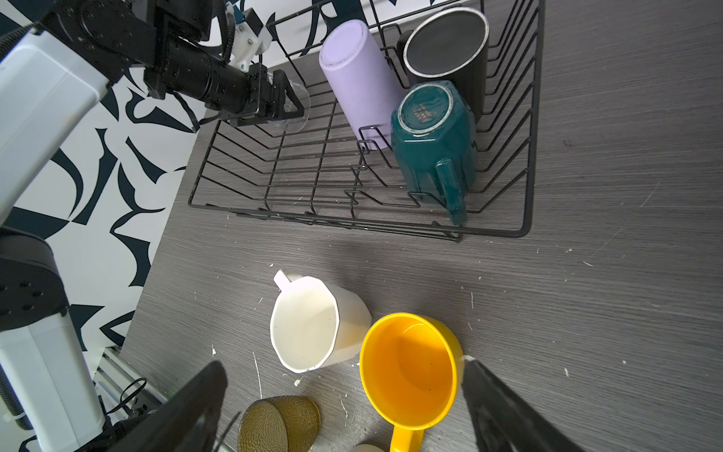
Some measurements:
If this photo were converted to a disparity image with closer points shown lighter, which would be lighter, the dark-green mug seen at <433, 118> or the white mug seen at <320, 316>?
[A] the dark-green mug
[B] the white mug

A

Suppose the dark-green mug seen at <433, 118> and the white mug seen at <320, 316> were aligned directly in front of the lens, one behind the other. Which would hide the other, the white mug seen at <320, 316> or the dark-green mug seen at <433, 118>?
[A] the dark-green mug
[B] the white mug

A

